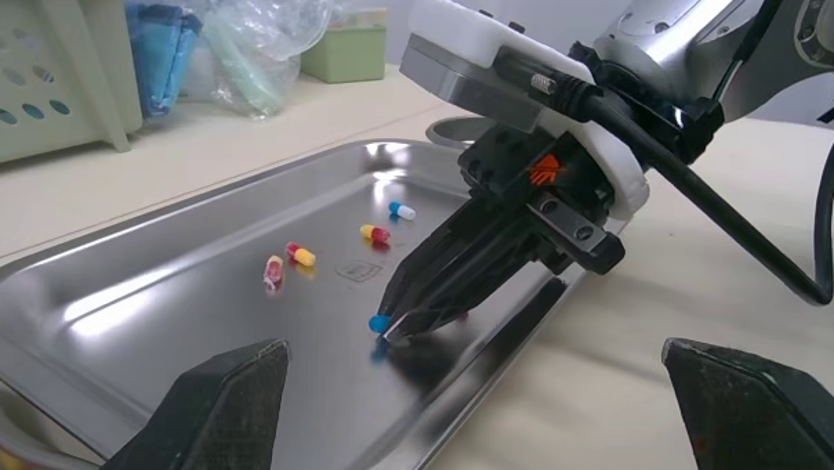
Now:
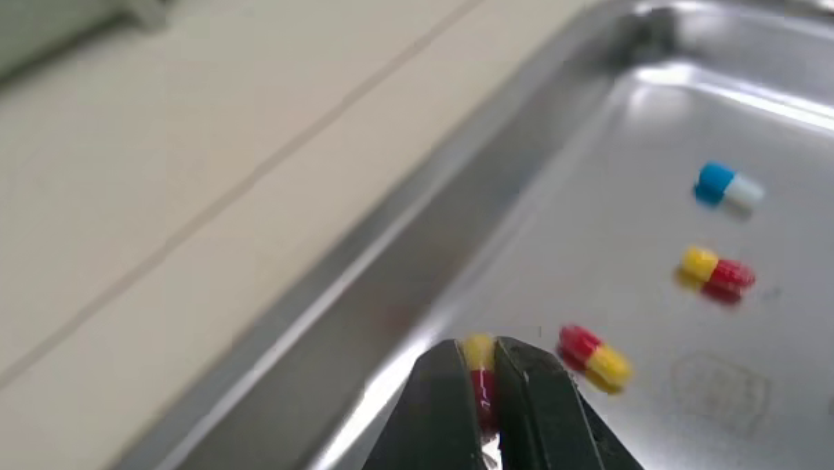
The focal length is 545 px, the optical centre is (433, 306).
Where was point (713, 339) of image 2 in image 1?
[363, 255]
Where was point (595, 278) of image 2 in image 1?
[317, 238]
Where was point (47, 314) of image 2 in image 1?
[25, 247]
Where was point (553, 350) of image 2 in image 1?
[285, 258]
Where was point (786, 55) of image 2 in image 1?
[447, 166]
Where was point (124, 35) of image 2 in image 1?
[97, 153]
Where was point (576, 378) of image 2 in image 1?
[291, 264]
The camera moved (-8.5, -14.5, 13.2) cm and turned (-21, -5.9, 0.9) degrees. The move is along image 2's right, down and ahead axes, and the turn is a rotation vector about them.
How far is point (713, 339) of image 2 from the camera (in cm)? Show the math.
In image 1: (363, 255)
Lens distortion: small
Corrected for the turn = (363, 255) rotated by (21, 5.9, -0.9) degrees = (413, 38)
Disparity in y = 38 - 339 = -301 px
Pixels from centre = 38 - 306 = -268 px
Depth = (focal length · move down - pixels from centre · move ahead) / disparity = (545 · (-14.5) - (-268) · 13.2) / (-301) = (-7902.5 - (-3537.6)) / (-301) = -4364.9 / (-301) = 14.5 cm
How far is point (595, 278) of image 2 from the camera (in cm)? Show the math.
In image 1: (317, 238)
Lens distortion: small
Corrected for the turn = (317, 238) rotated by (21, 5.9, -0.9) degrees = (362, 20)
Disparity in y = 20 - 278 = -258 px
Pixels from centre = 20 - 306 = -286 px
Depth = (focal length · move down - pixels from centre · move ahead) / disparity = (545 · (-14.5) - (-286) · 13.2) / (-258) = (-7902.5 - (-3775.2)) / (-258) = -4127.3 / (-258) = 16.0 cm
